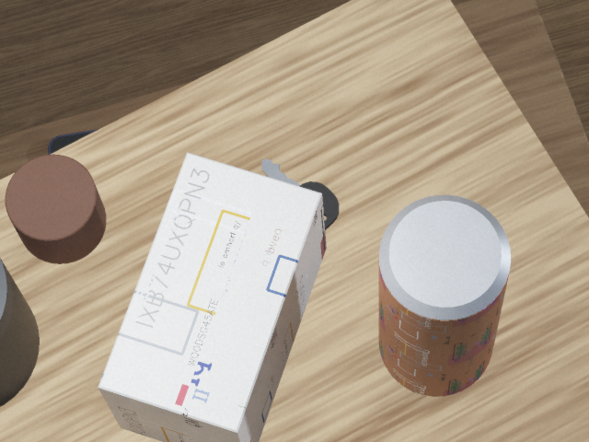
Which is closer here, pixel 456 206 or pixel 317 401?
pixel 456 206

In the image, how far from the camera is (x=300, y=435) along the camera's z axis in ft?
2.893

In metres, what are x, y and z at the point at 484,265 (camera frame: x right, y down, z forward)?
(0.076, 0.018, 0.765)

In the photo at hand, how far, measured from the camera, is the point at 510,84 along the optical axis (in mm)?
1460

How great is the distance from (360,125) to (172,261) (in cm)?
14.6

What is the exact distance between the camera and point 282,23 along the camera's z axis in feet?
7.184

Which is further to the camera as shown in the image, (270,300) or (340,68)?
(340,68)

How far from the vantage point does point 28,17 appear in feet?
7.235

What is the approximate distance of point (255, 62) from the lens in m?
0.944

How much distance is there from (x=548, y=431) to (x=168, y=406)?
0.602 feet

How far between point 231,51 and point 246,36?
2.5 cm

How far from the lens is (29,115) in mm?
2165

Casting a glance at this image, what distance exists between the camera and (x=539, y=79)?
4.792 ft

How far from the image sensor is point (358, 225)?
91.4cm

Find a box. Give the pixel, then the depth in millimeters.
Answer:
(215,307), 823 millimeters

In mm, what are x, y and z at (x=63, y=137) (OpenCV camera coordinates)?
(-175, -63, 1452)

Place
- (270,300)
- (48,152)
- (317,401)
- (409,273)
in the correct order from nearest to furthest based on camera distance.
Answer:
(409,273) < (270,300) < (317,401) < (48,152)

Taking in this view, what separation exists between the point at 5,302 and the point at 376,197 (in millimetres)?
196

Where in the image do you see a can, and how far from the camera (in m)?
[441, 293], 0.761 m
